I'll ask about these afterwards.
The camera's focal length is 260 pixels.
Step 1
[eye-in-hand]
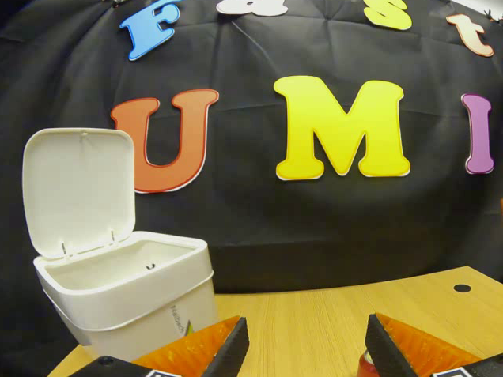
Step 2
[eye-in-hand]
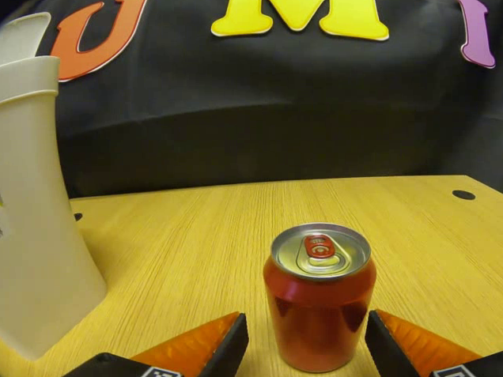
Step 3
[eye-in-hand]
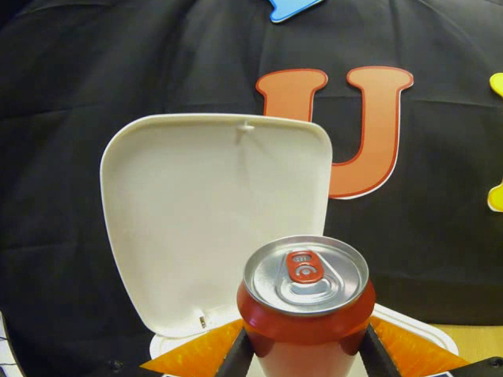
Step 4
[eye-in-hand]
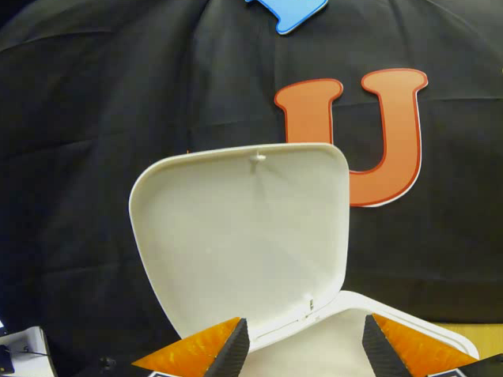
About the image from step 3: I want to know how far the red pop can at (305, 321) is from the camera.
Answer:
about 83 mm
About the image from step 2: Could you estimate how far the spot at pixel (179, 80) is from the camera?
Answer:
about 428 mm
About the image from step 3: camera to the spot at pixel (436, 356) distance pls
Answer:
about 62 mm
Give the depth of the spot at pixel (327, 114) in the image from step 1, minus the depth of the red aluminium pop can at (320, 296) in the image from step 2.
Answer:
457 mm
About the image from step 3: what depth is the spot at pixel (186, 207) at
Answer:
about 164 mm
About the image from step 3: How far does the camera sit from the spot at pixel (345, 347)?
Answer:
about 87 mm
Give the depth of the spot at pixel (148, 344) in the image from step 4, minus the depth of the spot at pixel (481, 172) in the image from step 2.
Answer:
118 mm
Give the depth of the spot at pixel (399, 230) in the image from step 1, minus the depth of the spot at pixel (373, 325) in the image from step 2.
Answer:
445 mm
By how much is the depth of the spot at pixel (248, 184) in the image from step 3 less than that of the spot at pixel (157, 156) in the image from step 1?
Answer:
419 mm
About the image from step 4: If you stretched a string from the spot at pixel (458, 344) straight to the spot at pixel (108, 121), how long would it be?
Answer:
about 770 mm
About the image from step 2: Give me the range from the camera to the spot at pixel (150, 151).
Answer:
about 490 mm
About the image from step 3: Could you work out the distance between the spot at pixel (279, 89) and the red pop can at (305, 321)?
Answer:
about 490 mm
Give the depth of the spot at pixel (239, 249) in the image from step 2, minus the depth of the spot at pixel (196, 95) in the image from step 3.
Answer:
-267 mm
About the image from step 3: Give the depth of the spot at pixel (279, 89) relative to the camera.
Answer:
about 479 mm
